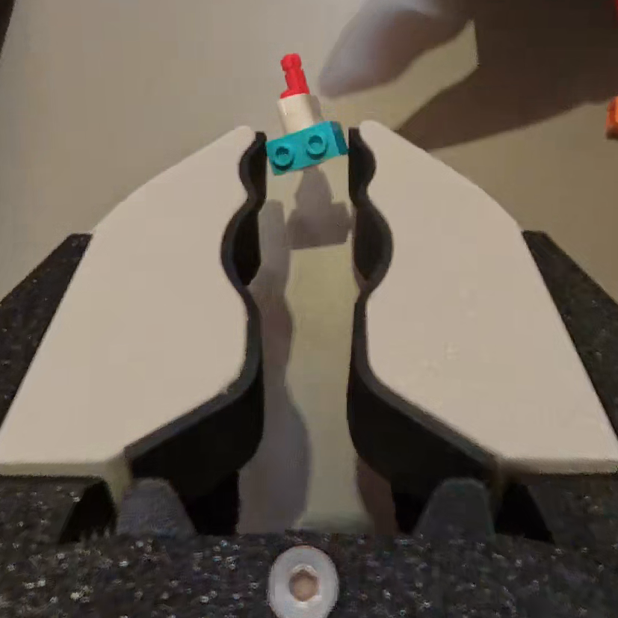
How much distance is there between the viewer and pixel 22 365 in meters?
0.077

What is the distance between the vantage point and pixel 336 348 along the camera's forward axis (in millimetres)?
166

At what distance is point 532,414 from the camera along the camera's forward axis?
0.072 metres

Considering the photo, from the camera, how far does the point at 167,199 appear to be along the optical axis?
101 millimetres

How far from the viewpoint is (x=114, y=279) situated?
0.087m

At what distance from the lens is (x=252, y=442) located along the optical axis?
0.083 meters
